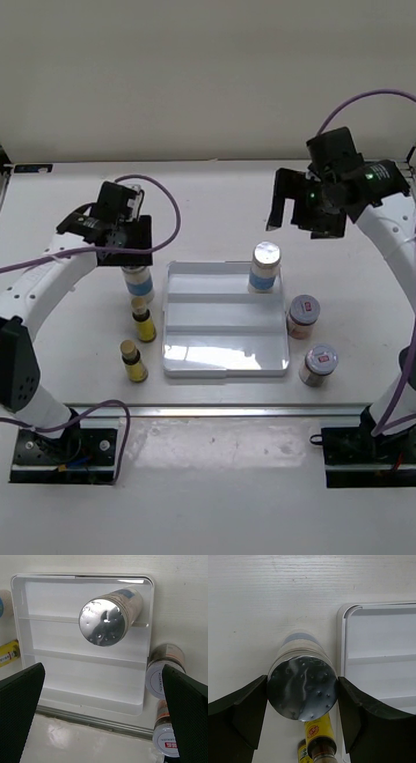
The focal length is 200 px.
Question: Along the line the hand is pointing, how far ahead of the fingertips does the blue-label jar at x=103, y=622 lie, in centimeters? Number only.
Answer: 8.2

